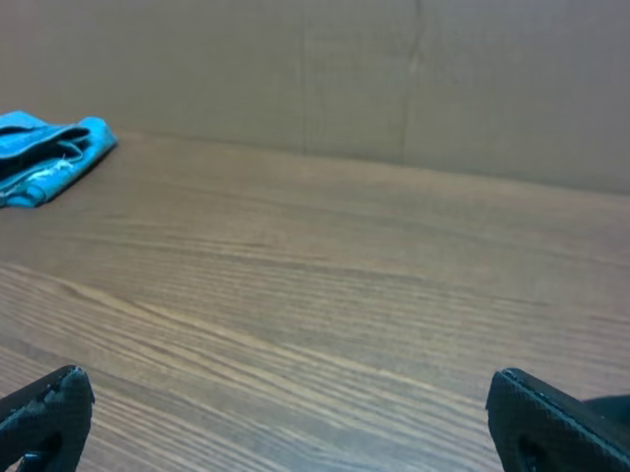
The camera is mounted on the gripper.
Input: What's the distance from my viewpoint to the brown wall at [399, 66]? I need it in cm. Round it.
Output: About 56 centimetres
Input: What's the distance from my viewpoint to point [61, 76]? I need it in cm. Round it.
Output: About 73 centimetres
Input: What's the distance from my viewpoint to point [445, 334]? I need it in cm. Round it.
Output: About 34 centimetres
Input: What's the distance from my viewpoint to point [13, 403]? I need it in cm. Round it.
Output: About 7 centimetres
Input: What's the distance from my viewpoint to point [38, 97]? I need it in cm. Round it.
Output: About 78 centimetres
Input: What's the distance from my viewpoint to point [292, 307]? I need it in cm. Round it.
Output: About 37 centimetres
